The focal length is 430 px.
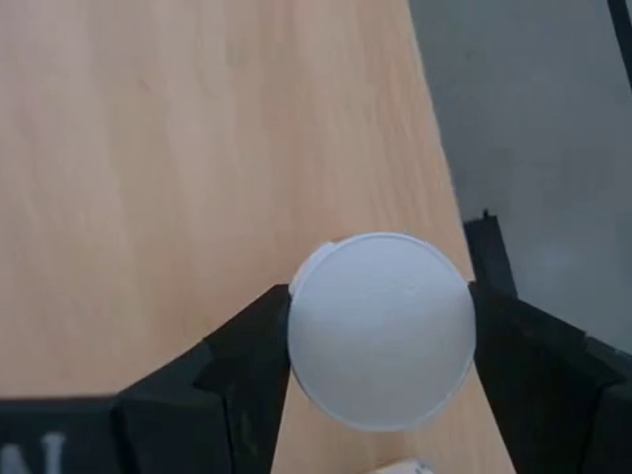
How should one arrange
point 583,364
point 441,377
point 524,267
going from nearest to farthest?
1. point 583,364
2. point 441,377
3. point 524,267

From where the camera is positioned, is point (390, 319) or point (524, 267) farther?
point (524, 267)

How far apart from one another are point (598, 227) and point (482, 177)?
38.6 cm

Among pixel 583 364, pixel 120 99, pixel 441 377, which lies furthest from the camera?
pixel 120 99

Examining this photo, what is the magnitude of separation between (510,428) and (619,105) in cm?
151.0

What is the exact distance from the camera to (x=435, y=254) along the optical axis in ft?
0.33

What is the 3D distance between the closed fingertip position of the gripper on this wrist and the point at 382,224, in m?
0.07

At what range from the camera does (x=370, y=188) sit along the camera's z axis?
0.18 m

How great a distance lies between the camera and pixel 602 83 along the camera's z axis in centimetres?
123.2

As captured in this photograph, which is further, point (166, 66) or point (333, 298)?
point (166, 66)

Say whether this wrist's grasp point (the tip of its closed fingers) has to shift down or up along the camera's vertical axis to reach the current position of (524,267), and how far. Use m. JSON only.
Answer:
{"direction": "down", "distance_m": 0.066}

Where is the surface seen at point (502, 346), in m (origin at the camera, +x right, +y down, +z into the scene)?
(0.037, 0.022, 0.084)

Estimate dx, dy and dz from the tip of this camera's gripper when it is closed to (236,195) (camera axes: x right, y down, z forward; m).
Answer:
(-0.047, -0.035, 0.063)

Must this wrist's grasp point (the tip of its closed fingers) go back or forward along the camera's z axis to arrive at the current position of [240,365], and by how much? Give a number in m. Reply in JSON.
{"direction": "back", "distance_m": 0.041}

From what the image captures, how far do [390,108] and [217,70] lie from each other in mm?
72

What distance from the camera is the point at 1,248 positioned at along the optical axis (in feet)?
0.52

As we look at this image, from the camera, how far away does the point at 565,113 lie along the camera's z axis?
1206mm

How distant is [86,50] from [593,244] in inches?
53.15

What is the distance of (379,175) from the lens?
17.9 cm

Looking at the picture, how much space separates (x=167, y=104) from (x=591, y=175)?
1349mm

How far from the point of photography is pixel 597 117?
1221 millimetres

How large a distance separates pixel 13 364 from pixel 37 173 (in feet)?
0.22

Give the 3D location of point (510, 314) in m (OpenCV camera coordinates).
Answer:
(0.040, 0.016, 0.086)

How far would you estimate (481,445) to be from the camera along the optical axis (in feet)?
0.58

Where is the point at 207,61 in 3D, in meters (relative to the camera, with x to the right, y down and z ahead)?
(-0.043, -0.070, 0.174)

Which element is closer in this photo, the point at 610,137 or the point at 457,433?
the point at 457,433

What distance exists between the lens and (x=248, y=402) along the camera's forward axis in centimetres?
7.0
